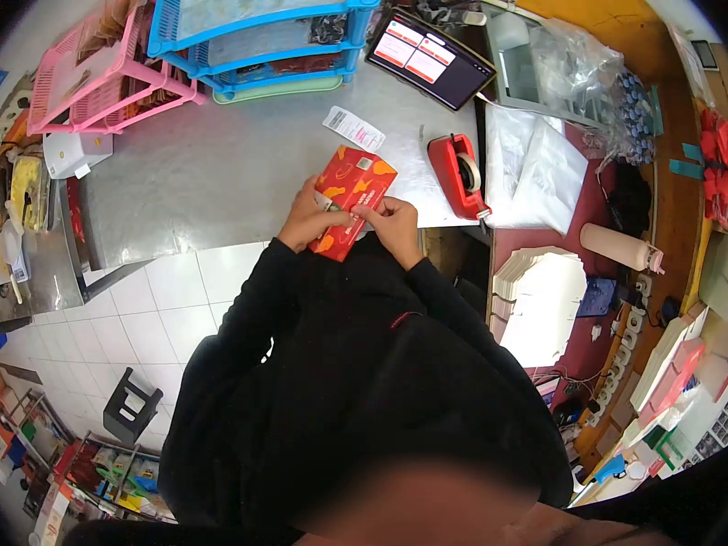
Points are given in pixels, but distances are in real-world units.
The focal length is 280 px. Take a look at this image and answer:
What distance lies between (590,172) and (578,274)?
324 millimetres

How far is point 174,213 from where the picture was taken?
58.2cm

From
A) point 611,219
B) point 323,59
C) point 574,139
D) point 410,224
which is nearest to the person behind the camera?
point 410,224

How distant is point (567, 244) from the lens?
0.69 m

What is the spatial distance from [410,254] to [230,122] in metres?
0.50

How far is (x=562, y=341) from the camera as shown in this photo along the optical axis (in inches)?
28.56

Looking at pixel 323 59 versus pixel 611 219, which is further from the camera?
pixel 611 219

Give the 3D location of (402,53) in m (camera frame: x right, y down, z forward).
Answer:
(0.086, -0.488, 0.475)

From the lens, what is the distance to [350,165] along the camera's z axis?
16.47 inches

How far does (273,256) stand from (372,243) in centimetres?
19.7

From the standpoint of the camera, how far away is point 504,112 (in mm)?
543

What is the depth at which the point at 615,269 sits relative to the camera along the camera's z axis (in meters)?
0.77

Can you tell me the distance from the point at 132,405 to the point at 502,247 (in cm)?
286.4

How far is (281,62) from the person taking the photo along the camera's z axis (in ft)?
1.58

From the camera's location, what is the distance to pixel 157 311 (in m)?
1.45

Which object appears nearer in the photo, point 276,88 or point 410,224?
point 410,224

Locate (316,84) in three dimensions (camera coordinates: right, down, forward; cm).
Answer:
(-10.6, -42.7, 52.1)

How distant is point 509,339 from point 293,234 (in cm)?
61.2

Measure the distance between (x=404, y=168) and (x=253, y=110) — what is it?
383 mm

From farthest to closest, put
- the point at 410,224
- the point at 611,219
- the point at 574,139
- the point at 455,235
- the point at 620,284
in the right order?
the point at 455,235 → the point at 620,284 → the point at 611,219 → the point at 574,139 → the point at 410,224

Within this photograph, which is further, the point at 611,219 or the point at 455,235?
the point at 455,235

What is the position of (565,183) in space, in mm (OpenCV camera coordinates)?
(570, -259, 615)

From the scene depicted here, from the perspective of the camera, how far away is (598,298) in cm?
77.9
